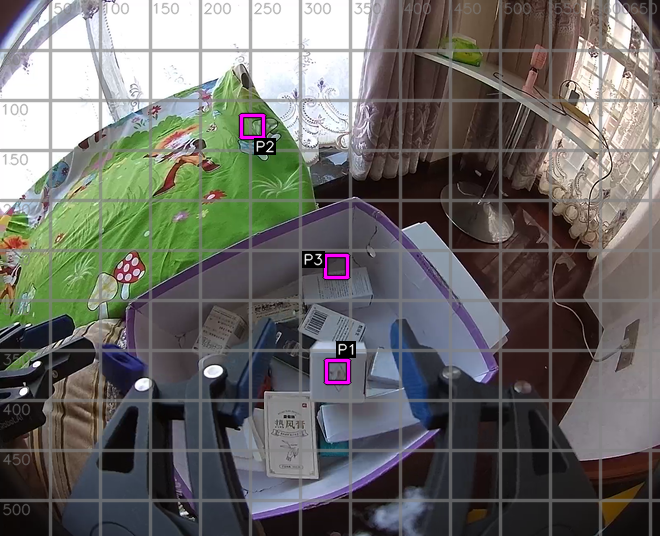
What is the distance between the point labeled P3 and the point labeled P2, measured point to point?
Approx. 10.4 in.
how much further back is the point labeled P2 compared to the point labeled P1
Approx. 8.7 in.
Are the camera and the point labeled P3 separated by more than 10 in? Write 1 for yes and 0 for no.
1
